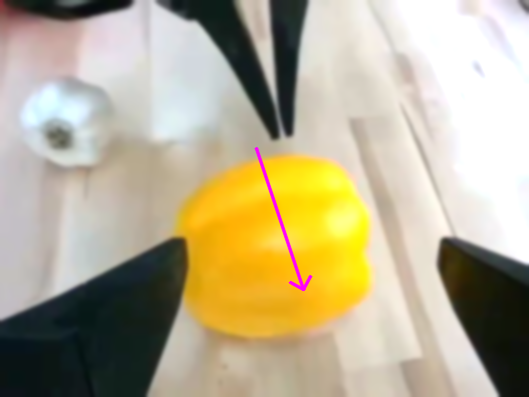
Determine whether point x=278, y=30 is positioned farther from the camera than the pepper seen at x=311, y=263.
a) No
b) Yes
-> b
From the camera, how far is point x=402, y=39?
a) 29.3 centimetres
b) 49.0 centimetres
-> a
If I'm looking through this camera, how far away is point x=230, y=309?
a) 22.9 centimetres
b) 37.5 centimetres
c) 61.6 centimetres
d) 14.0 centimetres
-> d
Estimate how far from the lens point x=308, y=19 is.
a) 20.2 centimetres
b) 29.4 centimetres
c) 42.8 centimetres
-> b
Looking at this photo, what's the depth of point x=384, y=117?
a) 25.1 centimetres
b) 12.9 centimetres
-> a
